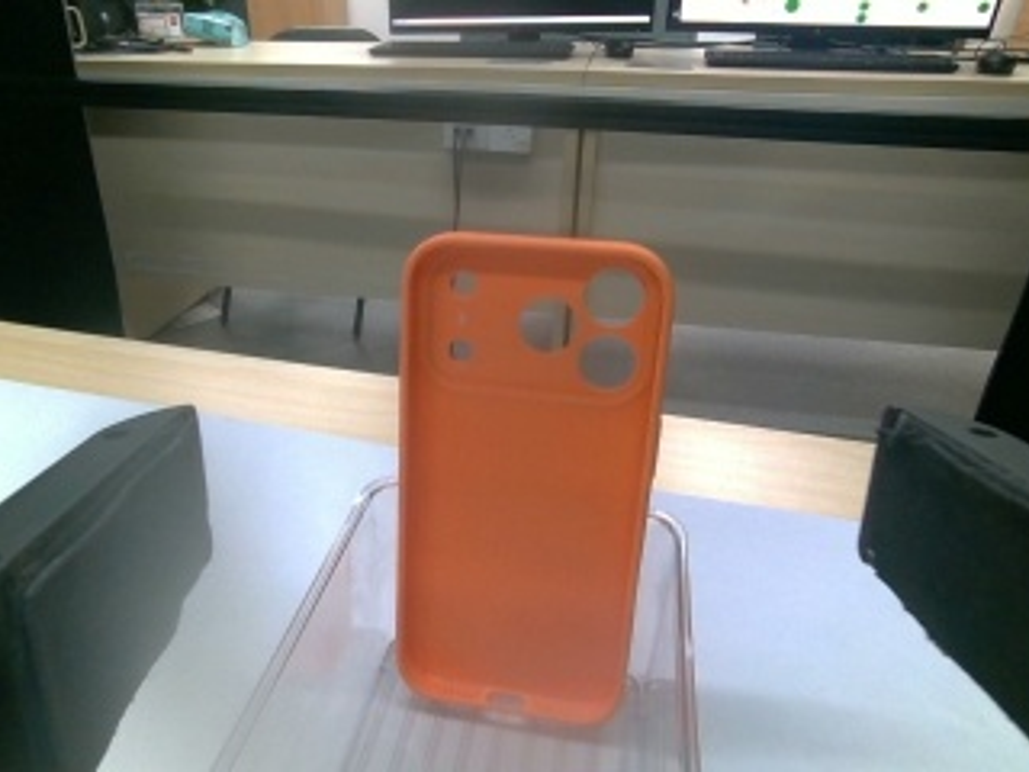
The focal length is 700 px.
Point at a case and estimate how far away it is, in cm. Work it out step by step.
Position in the image: (535, 313)
Opposite edges: (399, 471), (646, 485)
Apparent size = √((646 − 399)² + (485 − 471)²) = 247 px
Physical size ≈ 7.6 cm
Distance from the camera = focal length × physical size ÷ apparent size = 700 × 7.6 ÷ 247 = 21.5 cm
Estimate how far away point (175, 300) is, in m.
2.021
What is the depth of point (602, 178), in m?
1.349
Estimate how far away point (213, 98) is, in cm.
101.8
